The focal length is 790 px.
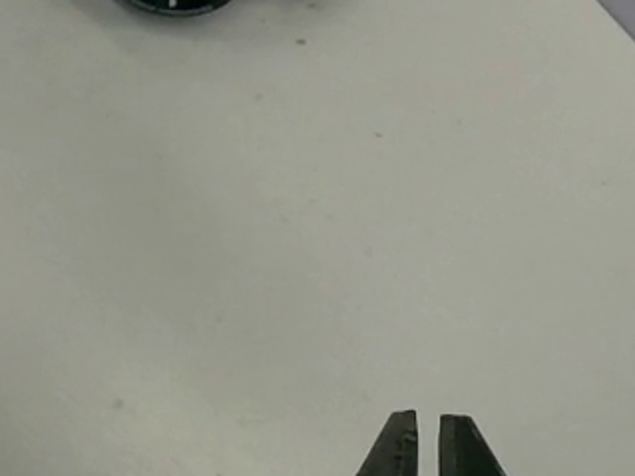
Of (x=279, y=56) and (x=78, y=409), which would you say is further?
(x=279, y=56)

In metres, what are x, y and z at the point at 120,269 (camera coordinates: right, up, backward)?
(-0.096, -0.017, -0.405)

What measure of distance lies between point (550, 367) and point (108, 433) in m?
0.254

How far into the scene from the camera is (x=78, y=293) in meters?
0.396

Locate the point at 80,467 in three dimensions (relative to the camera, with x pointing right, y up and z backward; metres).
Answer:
(-0.108, -0.106, -0.372)

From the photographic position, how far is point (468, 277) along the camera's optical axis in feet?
1.520

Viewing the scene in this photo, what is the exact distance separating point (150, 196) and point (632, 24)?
1.211ft

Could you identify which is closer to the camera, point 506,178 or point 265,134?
point 265,134

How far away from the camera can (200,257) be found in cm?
41.9

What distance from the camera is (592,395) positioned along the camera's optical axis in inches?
18.34

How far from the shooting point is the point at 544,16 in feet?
1.781

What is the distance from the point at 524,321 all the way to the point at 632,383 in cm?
8.7

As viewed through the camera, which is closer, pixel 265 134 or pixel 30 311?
pixel 30 311

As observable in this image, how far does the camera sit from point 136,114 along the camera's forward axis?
17.00 inches

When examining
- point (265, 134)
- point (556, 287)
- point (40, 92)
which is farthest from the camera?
point (556, 287)

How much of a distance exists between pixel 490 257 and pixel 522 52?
5.97 inches

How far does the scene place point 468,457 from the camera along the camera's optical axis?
0.112 meters

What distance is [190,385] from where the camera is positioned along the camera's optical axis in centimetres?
39.8

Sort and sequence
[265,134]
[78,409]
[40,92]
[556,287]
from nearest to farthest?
[78,409], [40,92], [265,134], [556,287]

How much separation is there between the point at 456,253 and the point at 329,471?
0.149 m

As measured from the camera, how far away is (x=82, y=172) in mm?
414

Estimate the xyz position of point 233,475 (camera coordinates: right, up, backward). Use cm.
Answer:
(-4.1, -11.8, -39.1)

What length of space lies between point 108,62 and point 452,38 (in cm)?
21.3
